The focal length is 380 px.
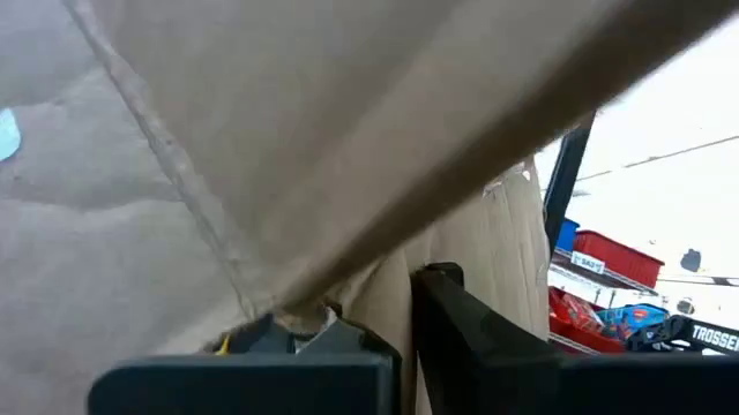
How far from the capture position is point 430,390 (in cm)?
8.2

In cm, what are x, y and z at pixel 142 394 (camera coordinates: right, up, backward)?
(-2.2, -1.7, -3.5)

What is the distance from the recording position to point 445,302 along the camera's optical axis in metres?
0.08

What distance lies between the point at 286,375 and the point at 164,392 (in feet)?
0.04

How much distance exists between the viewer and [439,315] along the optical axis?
0.246ft

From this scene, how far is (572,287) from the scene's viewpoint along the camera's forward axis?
2863 mm

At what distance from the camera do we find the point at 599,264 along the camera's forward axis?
8.627 feet

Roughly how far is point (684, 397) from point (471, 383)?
0.092ft

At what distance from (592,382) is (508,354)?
22 mm

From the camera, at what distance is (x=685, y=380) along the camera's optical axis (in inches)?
1.38

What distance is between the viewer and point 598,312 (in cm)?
274.4

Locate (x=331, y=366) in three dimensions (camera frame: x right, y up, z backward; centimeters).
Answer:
(-0.4, -1.4, -3.5)

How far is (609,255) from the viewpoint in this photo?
261.7cm

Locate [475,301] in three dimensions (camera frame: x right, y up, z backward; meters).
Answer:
(0.022, -0.019, -0.079)

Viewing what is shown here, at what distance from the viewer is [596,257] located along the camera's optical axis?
2.64m
